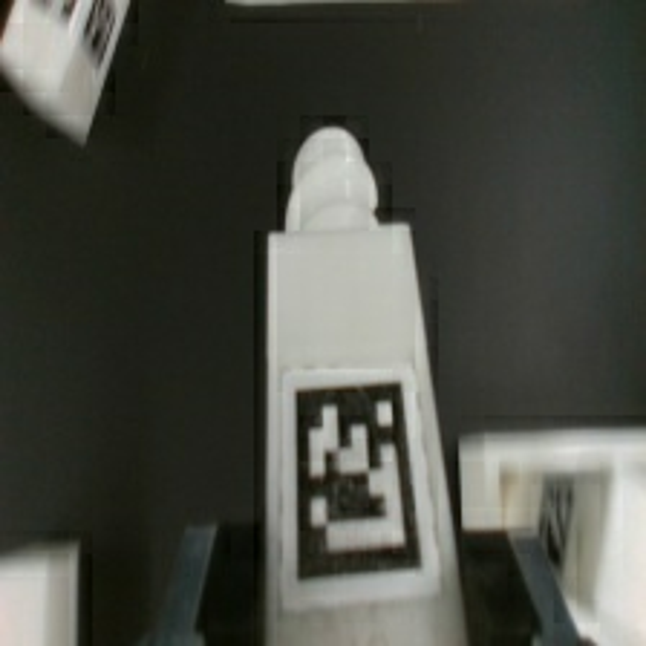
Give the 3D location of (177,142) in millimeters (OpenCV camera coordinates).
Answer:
(-77, -51, 235)

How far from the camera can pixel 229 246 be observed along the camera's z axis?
0.23 metres

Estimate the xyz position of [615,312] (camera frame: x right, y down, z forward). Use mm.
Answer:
(153, -2, 243)

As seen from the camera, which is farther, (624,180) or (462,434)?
(624,180)

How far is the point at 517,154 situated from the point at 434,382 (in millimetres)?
87

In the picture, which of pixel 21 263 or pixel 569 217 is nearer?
pixel 21 263

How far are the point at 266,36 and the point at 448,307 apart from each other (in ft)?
0.42

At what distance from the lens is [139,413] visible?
0.22 meters

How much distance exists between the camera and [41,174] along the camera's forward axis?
0.749 ft

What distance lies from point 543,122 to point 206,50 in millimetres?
185

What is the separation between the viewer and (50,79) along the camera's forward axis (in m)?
0.20

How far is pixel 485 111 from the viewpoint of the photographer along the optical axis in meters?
0.25

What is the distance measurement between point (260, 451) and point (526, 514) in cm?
12.7

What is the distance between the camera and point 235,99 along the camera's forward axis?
0.24 m

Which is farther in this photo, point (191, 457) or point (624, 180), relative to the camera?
point (624, 180)

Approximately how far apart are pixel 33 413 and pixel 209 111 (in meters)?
0.12

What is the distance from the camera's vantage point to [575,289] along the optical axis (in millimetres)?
243

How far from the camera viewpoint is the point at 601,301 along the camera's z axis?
24.3 cm

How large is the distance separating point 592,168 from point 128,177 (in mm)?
247

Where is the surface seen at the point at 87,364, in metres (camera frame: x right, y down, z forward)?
(-0.115, 0.013, 0.219)

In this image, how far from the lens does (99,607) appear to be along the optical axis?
207 mm
